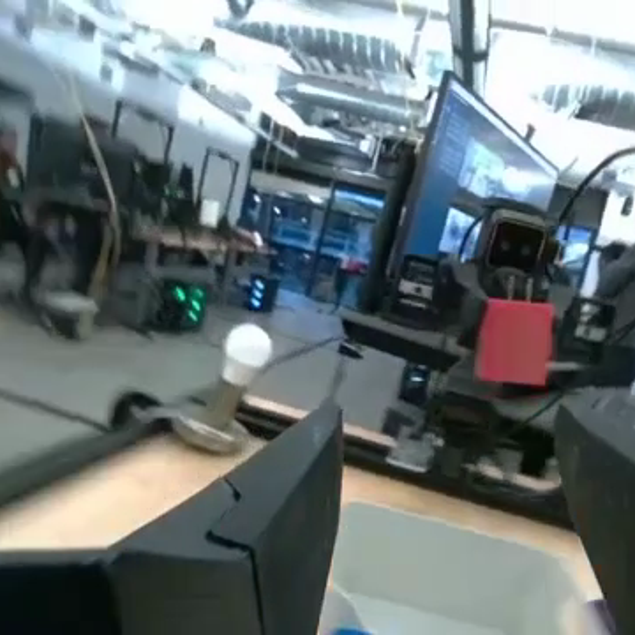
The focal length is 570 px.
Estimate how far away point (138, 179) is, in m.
4.32
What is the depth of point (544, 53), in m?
4.01
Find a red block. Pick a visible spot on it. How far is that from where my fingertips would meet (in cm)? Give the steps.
Where the fingertips would meet: at (447, 423), depth ≈ 11.0 cm
Red block: at (517, 341), depth ≈ 39.3 cm
Ahead = object depth − fingertip depth = 39.3 − 11.0 = 28.3 cm
Right of the fingertips ≈ 7.5 cm
Down from the fingertips ≈ -0.7 cm
Total distance = √(ahead² + right² + down²) = √(28.3² + 7.5² + (-0.7)²) = 29.3 cm
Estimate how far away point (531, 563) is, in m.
0.47
